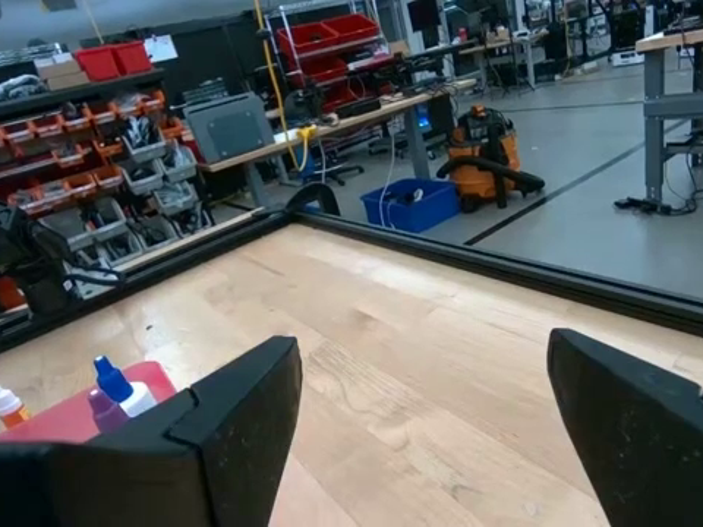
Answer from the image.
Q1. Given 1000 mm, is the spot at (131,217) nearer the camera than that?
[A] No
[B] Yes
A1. A

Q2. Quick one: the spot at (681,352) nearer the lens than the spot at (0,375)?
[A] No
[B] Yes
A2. B

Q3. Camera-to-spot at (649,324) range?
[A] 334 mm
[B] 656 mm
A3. A

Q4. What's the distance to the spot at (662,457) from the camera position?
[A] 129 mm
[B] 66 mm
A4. B

